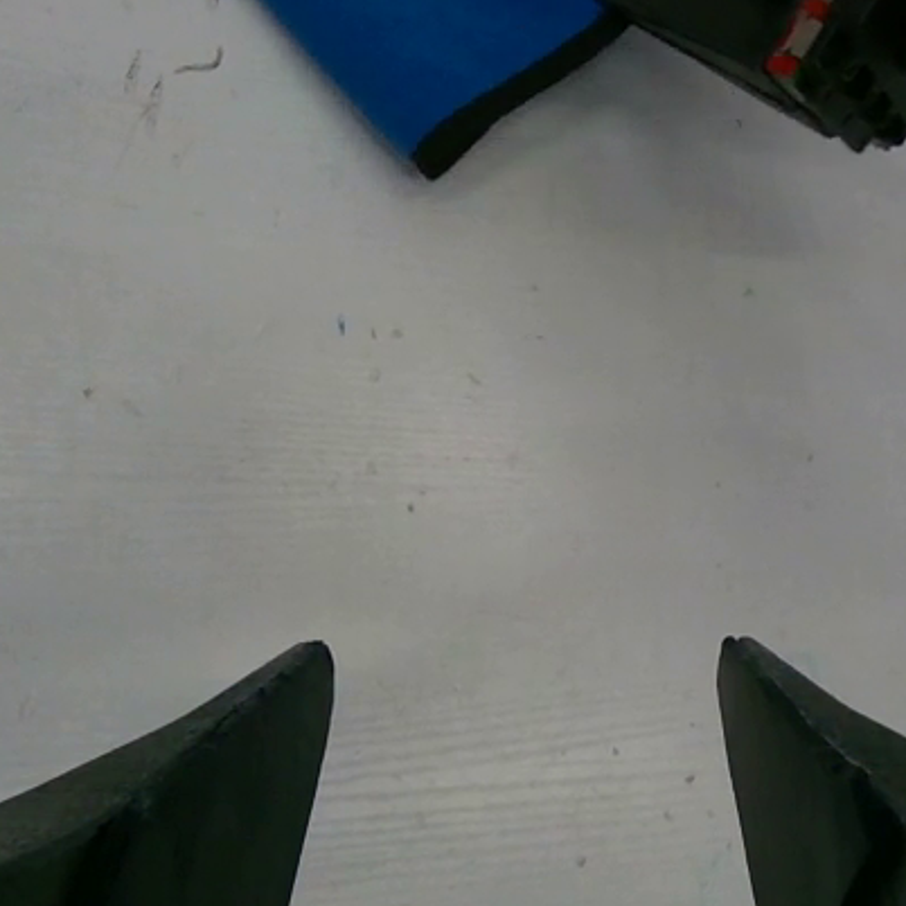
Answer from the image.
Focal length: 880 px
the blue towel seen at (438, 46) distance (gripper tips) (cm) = 22.3
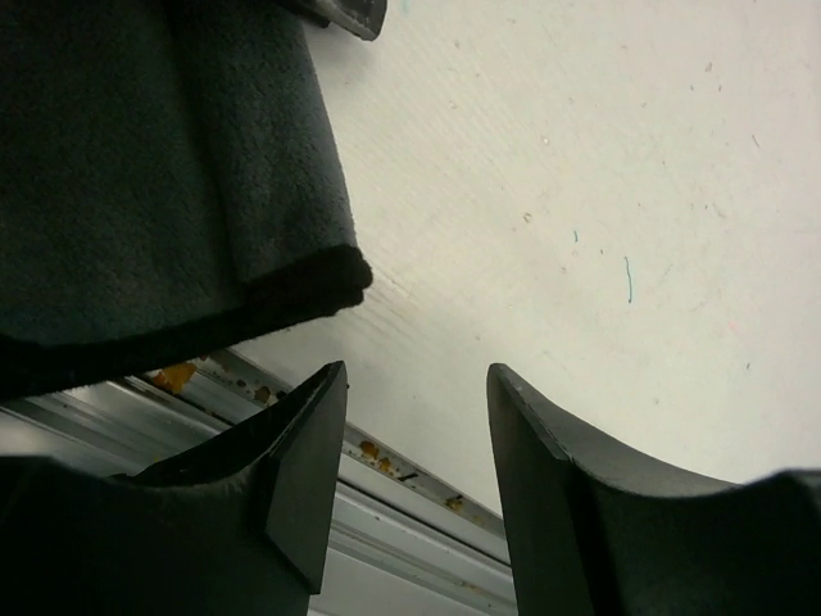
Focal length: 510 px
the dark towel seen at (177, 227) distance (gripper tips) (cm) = 7.8
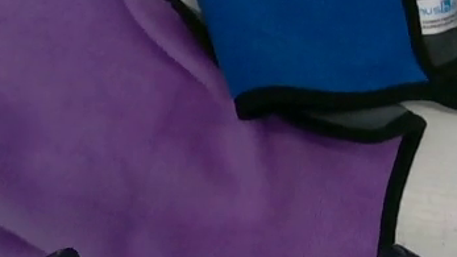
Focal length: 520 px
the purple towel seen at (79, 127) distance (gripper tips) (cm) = 17.2
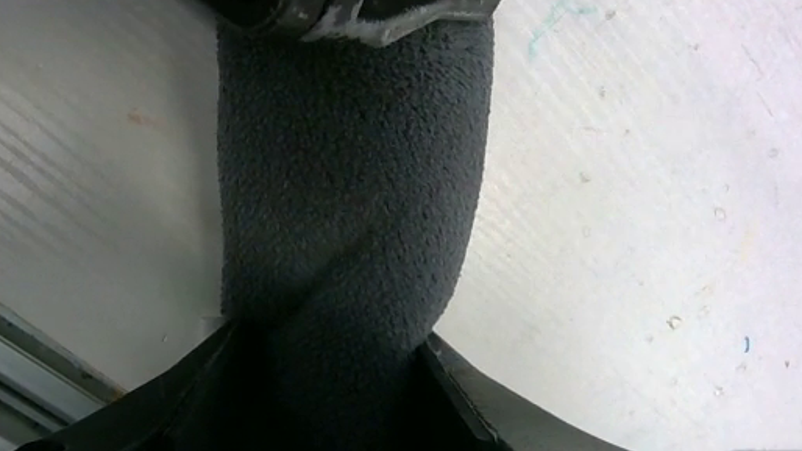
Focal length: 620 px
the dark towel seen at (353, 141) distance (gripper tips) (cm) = 5.1
